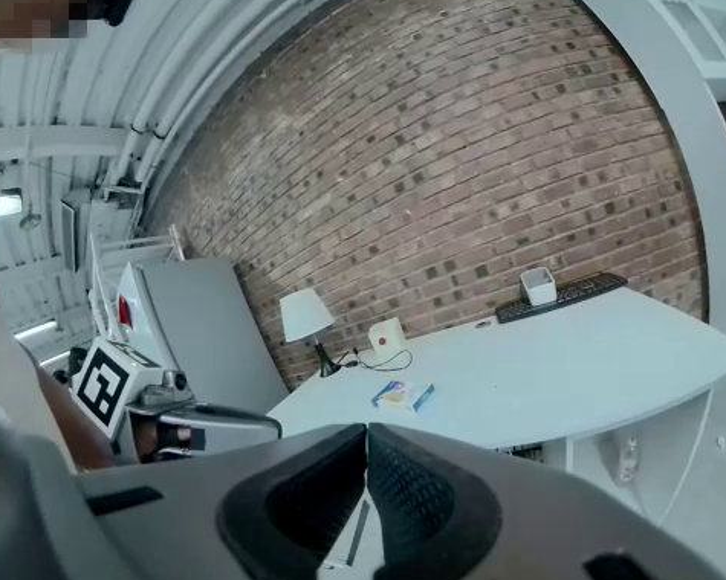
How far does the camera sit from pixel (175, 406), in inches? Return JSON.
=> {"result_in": 6.7}
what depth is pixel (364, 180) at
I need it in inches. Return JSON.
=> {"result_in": 36.5}
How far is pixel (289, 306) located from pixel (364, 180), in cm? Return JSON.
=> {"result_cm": 59.2}
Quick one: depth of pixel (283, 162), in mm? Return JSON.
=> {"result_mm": 1072}
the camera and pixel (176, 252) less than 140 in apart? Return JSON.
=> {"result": true}
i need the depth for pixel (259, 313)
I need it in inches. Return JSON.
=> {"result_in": 52.6}
